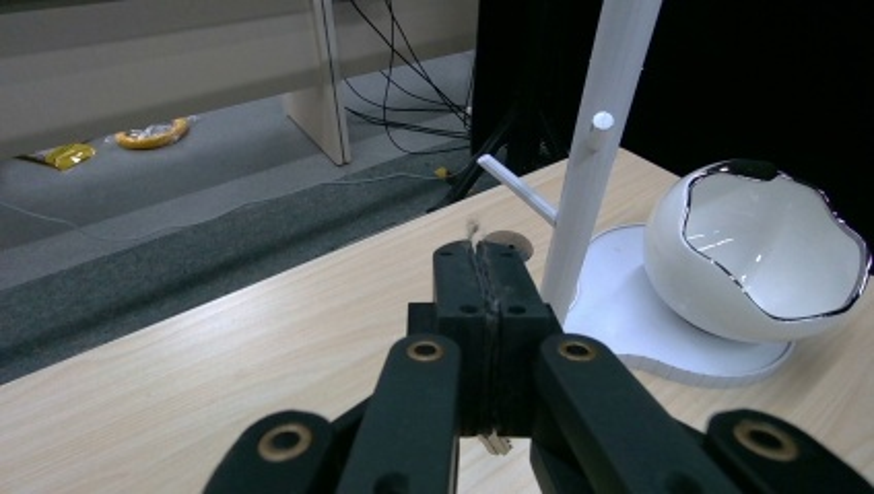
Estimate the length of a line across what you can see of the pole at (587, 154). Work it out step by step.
True size: about 2.0 cm
Edge pixels: (572, 150), (614, 162)
Size in the image = sqrt((614 - 572)^2 + (162 - 150)^2) = 44 px
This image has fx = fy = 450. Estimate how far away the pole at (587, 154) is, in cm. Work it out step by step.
Distance = focal length * true size / size in the image = 450 * 2.0 / 44 = 20.5 cm
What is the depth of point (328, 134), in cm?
171.4
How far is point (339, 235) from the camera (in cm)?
145.2
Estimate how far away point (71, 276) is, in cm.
130.0
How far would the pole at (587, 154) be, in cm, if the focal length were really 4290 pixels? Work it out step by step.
Distance = focal length * true size / size in the image = 4290 * 2.0 / 44 = 195.0 cm
